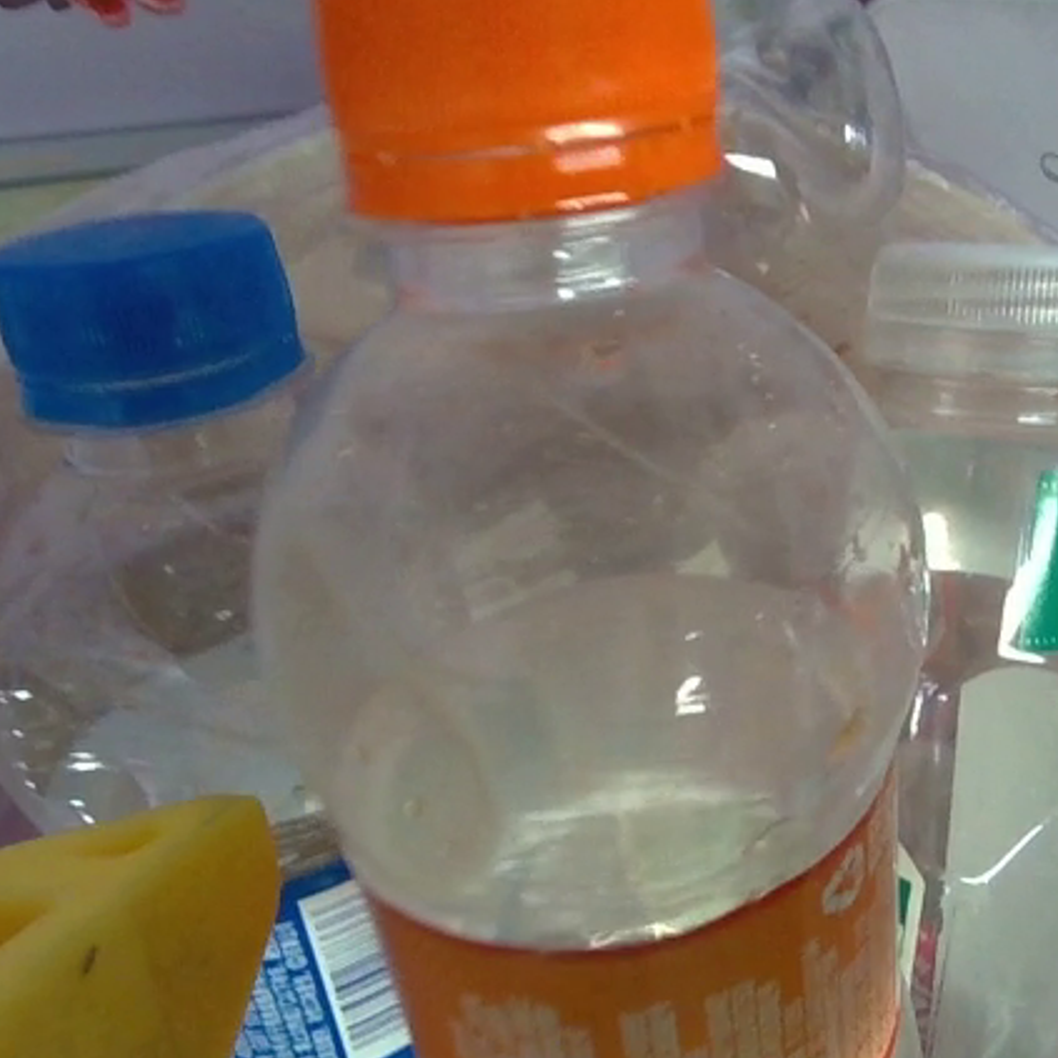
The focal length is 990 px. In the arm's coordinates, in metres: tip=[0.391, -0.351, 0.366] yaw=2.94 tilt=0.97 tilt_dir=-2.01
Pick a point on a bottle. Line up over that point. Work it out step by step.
Bottle: at (994, 343)
Spot straight below the gripper: (440, 874)
Error right in the image ≈ 0.051 m
Error up in the image ≈ 0.068 m
Image right, in the arm's axes = (cos(yaw), sin(yaw)) = (cos(2.94), sin(2.94)) = (-0.980, 0.200)
Image up, in the arm's axes = (-sin(yaw), cos(yaw)) = (-0.200, -0.980)
Move = error right × image right + error up × image up = 0.051 × (-0.980, 0.200) + 0.068 × (-0.200, -0.980) = (-0.064, -0.056) m
Target = tip + move = (0.391, -0.351) + (-0.064, -0.056) = (0.327, -0.407) m
Distance to move = √((-0.064)² + (-0.056)²) = 0.085 m
Already lined up (within 0.02 m)? 0.085 ≥ 0.02, so no
